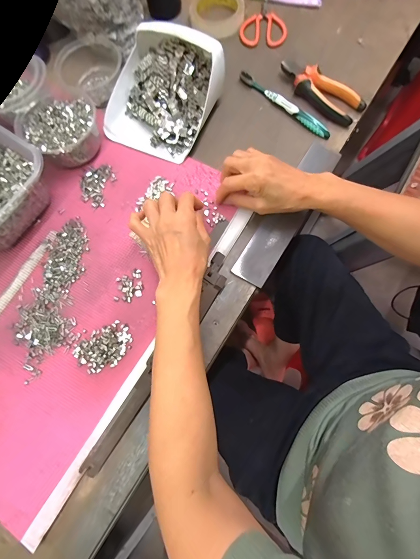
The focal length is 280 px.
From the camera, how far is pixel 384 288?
3.452 feet

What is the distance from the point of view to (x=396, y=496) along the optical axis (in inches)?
8.29

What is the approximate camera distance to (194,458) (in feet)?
0.854

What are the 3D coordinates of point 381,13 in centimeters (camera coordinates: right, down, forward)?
(31.0, -47.9, 50.6)

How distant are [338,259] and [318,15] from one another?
1.540ft

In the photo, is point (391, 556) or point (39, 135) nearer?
point (391, 556)

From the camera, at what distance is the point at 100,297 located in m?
0.391

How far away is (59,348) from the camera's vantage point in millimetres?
374

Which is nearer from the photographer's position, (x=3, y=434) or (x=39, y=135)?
(x=3, y=434)

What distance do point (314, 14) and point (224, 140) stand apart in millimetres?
310

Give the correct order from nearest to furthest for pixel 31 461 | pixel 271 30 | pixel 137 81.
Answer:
pixel 31 461 → pixel 137 81 → pixel 271 30

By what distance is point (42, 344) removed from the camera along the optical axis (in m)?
0.374

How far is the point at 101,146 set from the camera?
1.487ft

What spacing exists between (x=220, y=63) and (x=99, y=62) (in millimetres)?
236

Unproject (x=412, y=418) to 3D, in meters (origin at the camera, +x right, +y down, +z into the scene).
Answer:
(0.185, 0.127, 0.257)

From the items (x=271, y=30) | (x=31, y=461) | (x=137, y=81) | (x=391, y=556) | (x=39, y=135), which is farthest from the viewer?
(x=271, y=30)

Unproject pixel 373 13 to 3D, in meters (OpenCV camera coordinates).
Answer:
(0.295, -0.480, 0.506)

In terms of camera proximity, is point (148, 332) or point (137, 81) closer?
point (148, 332)

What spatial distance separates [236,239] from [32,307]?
30.1cm

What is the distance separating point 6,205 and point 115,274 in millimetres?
165

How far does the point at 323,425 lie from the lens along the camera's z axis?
1.302ft

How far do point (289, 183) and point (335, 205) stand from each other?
63mm

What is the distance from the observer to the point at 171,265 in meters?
0.327
